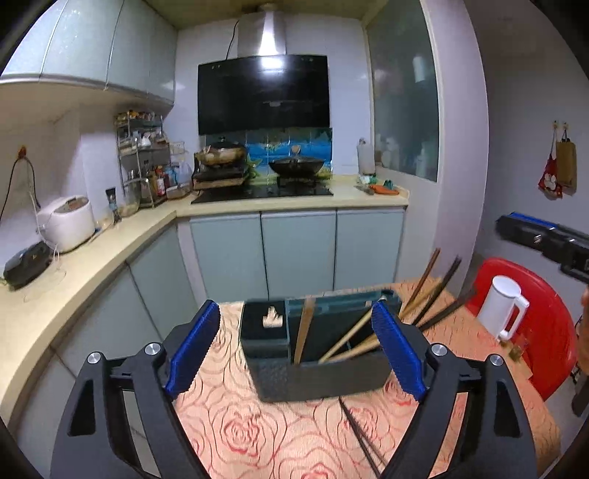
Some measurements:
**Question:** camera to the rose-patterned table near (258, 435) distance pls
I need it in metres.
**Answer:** 0.240

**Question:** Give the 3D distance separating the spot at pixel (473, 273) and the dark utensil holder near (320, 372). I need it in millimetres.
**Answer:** 2243

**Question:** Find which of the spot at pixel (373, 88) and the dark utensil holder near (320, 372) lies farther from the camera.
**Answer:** spot at pixel (373, 88)

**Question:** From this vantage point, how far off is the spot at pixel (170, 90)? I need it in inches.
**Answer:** 44.8

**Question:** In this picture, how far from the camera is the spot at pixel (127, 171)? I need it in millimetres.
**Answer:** 1021

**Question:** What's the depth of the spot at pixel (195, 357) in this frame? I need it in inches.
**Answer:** 3.2

